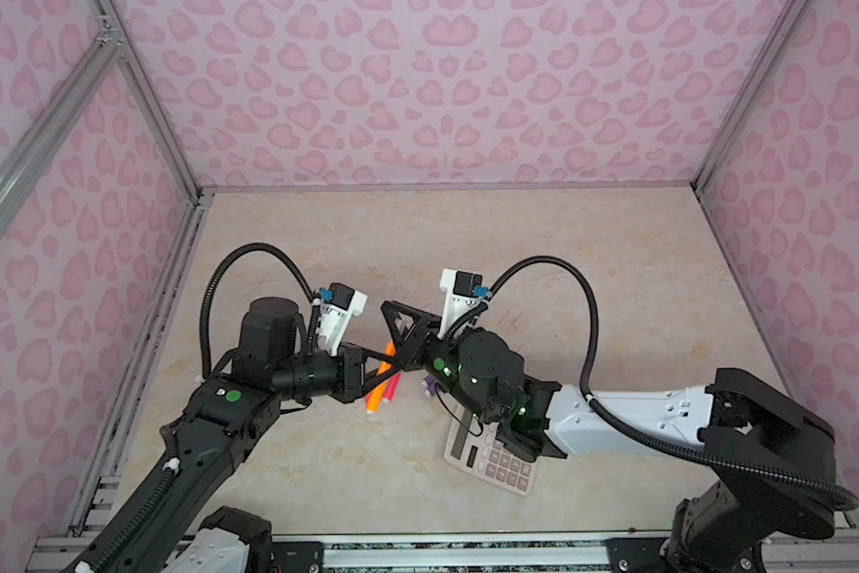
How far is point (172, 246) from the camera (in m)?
1.189
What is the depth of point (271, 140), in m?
1.167
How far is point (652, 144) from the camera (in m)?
1.186
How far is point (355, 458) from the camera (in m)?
0.853
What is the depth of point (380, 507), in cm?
80.9
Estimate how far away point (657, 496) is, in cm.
81.8
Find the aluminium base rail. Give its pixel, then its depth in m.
(292, 564), 0.749 m
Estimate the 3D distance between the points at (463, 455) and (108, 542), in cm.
51.4
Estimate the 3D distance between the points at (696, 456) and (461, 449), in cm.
41.9
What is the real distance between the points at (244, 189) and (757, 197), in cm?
111.1
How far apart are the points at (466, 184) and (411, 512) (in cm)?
72.1
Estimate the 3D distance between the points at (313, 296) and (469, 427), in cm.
35.8
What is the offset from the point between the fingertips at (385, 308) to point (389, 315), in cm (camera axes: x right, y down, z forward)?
0.6, 1.0, -0.2
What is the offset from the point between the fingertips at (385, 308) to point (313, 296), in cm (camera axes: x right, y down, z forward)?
-8.7, -2.5, -7.4
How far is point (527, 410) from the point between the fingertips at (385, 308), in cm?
24.1
